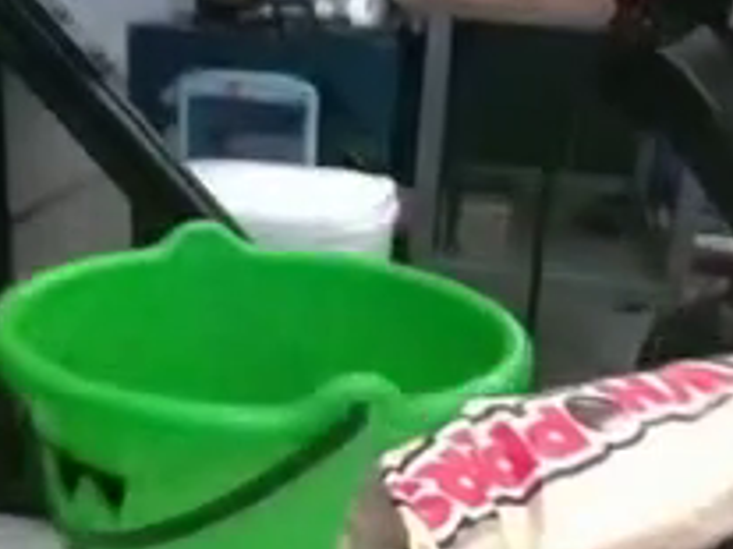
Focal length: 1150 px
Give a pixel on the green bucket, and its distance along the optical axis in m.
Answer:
x=242, y=462, 0.3 m
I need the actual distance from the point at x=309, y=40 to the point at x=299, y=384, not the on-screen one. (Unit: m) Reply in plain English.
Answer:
They're about 2.0 m apart.
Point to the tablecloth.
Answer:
I'd need a view that shows the tablecloth, and this one doesn't.
